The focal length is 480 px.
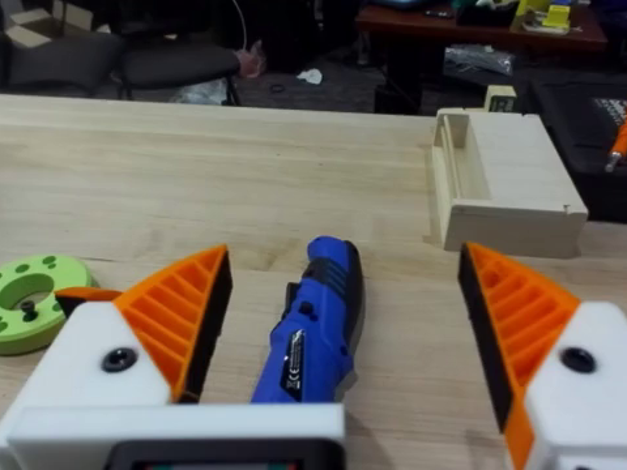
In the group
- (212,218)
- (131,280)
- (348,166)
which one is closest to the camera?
(131,280)

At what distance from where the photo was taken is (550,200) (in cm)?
39.4

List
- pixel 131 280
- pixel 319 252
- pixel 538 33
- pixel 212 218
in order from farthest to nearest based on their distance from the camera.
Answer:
pixel 538 33, pixel 212 218, pixel 131 280, pixel 319 252

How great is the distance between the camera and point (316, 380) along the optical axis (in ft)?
0.928

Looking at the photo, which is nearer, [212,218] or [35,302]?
[35,302]

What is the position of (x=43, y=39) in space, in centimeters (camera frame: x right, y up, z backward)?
(-149.1, 108.5, -270.4)

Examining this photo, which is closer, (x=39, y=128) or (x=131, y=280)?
(x=131, y=280)

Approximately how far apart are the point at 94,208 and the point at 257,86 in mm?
2610

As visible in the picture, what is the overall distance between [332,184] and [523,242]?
0.201m

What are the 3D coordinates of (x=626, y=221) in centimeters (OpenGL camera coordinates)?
(30.1, 1.3, -44.6)

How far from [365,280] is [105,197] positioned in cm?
28.3

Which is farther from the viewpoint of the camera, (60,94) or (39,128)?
(60,94)

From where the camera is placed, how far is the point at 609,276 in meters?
0.396

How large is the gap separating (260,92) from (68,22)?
1262 millimetres

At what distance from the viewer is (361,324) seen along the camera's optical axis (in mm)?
360

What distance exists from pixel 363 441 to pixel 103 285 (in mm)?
245

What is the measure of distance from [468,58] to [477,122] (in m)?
2.708

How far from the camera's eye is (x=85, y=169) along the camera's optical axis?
54.0 centimetres

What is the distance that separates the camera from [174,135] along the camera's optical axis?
0.600 metres

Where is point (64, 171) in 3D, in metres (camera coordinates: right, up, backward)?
(-0.273, 0.070, -0.538)

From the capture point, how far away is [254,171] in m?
0.533

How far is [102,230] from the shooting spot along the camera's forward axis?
1.500 ft

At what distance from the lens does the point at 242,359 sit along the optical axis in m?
0.342
